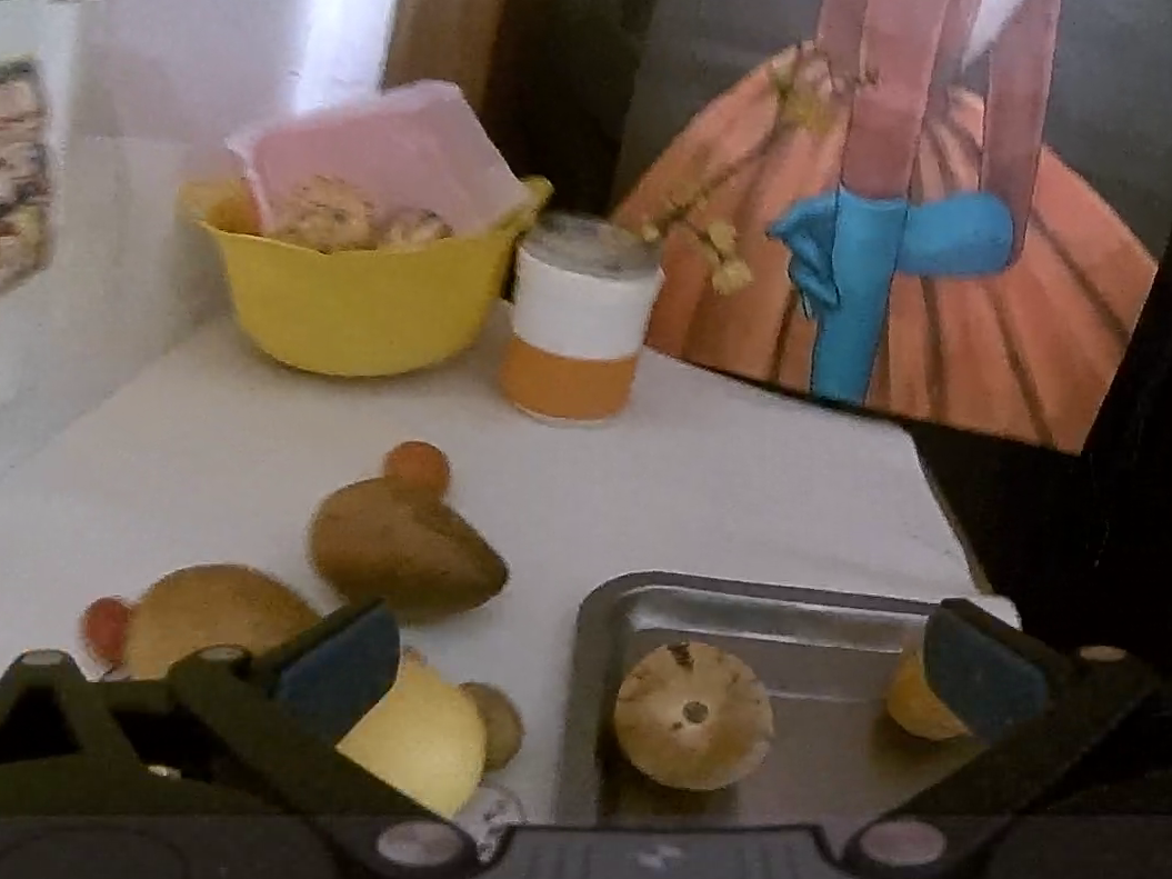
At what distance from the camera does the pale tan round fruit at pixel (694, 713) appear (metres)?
0.243 m
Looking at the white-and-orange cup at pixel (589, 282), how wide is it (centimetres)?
7.6 cm
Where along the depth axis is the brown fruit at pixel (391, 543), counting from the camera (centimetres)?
27.5 cm
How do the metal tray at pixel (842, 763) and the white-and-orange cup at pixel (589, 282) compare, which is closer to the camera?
The metal tray
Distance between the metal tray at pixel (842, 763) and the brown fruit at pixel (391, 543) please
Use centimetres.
18.1 cm
